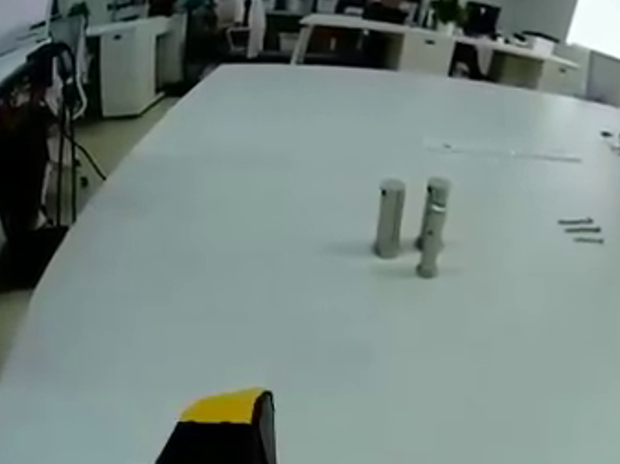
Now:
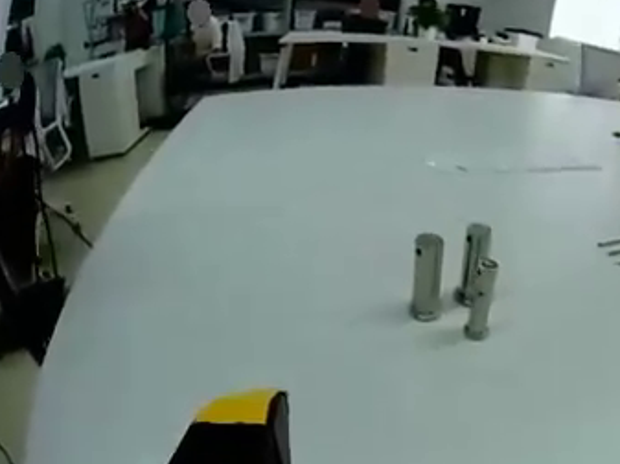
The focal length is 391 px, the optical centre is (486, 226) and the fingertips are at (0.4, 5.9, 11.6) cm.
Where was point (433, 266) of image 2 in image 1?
[395, 209]
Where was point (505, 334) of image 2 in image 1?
[453, 277]
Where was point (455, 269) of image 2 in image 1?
[416, 217]
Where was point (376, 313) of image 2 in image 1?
[342, 248]
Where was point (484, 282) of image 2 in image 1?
[434, 223]
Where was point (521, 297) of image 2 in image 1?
[474, 251]
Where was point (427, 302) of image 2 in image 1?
[388, 244]
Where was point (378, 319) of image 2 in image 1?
[342, 252]
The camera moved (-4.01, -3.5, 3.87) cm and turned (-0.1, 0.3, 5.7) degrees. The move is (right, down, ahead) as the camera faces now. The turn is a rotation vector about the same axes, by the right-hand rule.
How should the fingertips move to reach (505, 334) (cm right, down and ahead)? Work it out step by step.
Same point in image 1: (453, 277)
Lens distortion: small
With the camera's turn undone = (453, 277) rotated by (0.1, -0.3, -5.7) degrees = (456, 279)
Shift in y = 279 − 334 = -55 px
Pixels from centre = 279 − 226 = 53 px
Depth = (focal length × move down − pixels from centre × move ahead) ÷ shift = (391 × (-3.5) − 53 × 3.87) ÷ (-55) = (-1368.5 − 205.11) ÷ (-55) = -1573.61 ÷ (-55) = 28.6 cm
Right of the camera ≈ 1.4 cm
Down from the camera ≈ 8.1 cm
From the fingertips = (right, down, depth) − fingertips = (1.4, 8.1, 28.6) − (0.4, 5.9, 11.6) = (1.0, 2.2, 17.0) cm
Is that point where the fingertips would close? no
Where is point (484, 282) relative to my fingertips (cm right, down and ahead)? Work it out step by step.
Same point in image 1: (434, 223)
Lens distortion: small
With the camera's turn undone = (434, 223) rotated by (0.1, -0.3, -5.7) degrees = (432, 228)
Shift in y = 228 − 282 = -54 px
Pixels from centre = 228 − 226 = 2 px
Depth = (focal length × move down − pixels from centre × move ahead) ÷ shift = (391 × (-3.5) − 2 × 3.87) ÷ (-54) = (-1368.5 − 7.74) ÷ (-54) = -1376.24 ÷ (-54) = 25.5 cm
Right of the camera = (x − centre x) × depth ÷ focal length = (484 − 486) × 25.5 ÷ 391 = -0.1 cm
Down from the camera = (y − centre y) × depth ÷ focal length = (282 − 226) × 25.5 ÷ 391 = 3.7 cm
From the fingertips = (right, down, depth) − fingertips = (-0.1, 3.7, 25.5) − (0.4, 5.9, 11.6) = (-0.5, -2.2, 13.9) cm
Is that point where the fingertips would close? no
